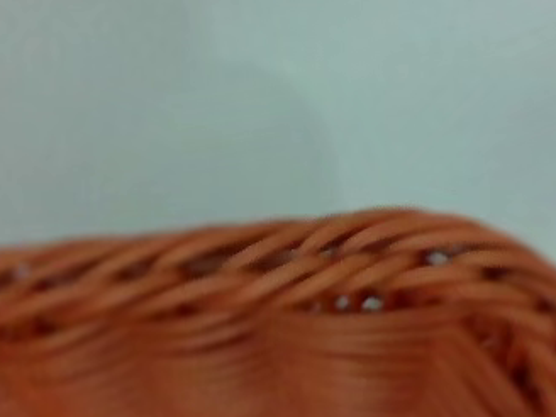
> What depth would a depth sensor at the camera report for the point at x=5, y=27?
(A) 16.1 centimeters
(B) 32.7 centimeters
B
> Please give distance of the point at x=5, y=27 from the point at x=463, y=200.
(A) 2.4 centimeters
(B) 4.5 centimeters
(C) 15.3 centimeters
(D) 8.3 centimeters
C
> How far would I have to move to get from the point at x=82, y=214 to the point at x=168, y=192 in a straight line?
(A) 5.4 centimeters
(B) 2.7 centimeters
B
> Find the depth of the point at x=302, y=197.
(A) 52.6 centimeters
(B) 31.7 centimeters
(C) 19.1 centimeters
B
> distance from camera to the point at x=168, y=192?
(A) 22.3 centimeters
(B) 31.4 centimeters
B
